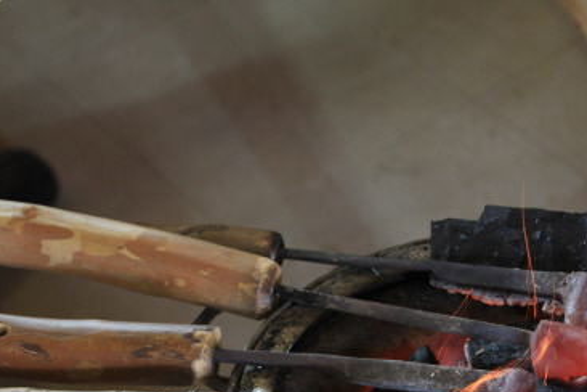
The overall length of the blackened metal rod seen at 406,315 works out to 130 millimetres.
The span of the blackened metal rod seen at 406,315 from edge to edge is 8 millimetres.
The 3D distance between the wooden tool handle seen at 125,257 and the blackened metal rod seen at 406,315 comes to 145 millimetres.
